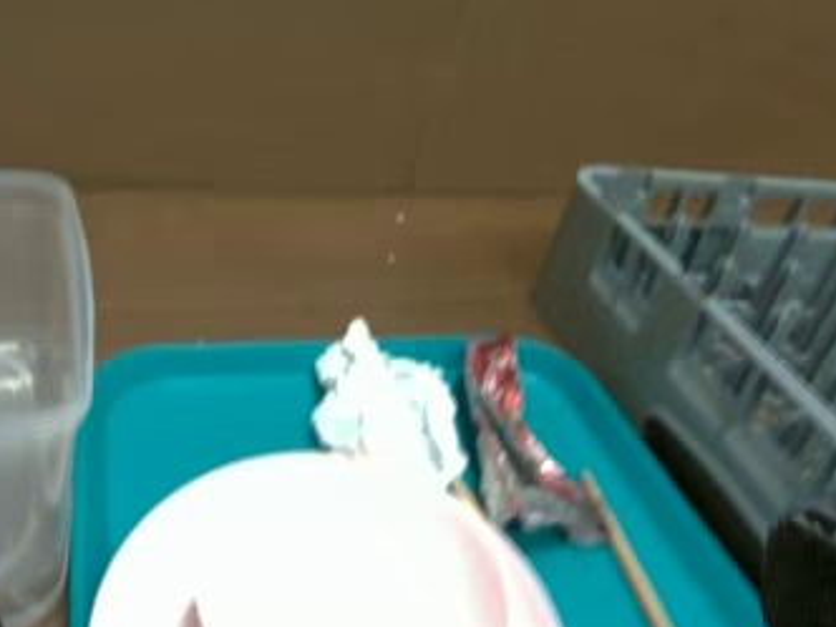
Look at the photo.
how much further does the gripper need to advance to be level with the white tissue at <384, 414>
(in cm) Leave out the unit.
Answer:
27.1
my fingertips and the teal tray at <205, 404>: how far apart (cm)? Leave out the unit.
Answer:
36.6
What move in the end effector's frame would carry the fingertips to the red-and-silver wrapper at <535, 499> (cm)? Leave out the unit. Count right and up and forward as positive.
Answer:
(7.7, -21.4, 23.7)
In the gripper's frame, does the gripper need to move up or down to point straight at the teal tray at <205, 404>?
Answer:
down
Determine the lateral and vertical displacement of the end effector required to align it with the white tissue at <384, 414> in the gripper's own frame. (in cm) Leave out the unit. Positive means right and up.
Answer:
(0.3, -18.8)
